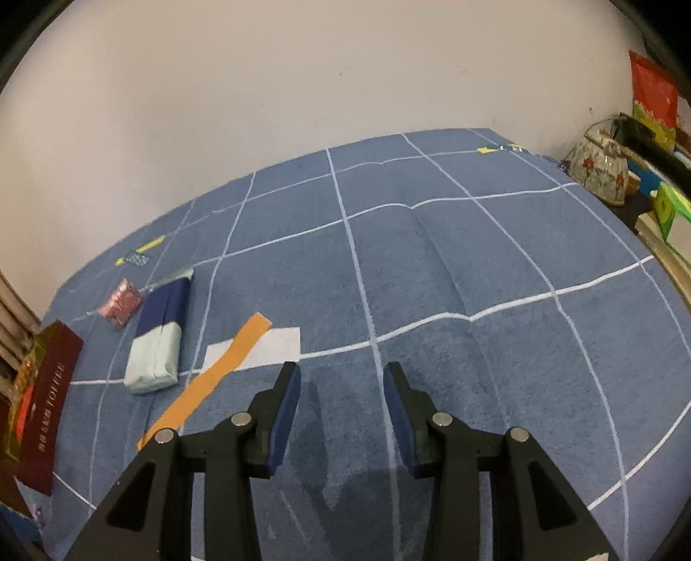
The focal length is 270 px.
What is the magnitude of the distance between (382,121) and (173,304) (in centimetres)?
39.5

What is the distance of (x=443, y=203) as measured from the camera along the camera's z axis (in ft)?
0.700

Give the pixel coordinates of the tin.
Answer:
(45, 401)

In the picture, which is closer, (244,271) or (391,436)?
(391,436)

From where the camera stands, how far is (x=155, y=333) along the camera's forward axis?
0.554 feet

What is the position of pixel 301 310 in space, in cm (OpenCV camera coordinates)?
(-2.5, 0.7, 16.9)

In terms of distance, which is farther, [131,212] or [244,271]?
[131,212]

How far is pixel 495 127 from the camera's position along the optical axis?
35.3 cm

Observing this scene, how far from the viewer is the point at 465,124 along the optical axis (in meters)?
0.355

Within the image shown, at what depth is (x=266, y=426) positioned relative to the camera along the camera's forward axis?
0.238 feet

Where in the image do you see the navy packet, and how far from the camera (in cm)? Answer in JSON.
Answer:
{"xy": [160, 332], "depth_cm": 16.9}

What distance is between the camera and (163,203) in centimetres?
40.9

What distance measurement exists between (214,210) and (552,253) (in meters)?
0.400

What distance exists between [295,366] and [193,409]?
0.089 metres

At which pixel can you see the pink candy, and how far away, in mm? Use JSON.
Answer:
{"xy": [119, 302], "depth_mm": 208}

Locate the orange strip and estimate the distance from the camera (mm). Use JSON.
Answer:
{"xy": [216, 375], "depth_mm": 150}

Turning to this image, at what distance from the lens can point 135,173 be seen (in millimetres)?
349

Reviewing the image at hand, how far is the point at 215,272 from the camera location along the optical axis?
0.744 feet

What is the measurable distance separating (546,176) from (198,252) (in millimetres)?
415

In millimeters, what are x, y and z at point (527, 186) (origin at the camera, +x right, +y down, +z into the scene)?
(196, -118, 210)

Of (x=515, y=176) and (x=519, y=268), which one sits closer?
(x=519, y=268)
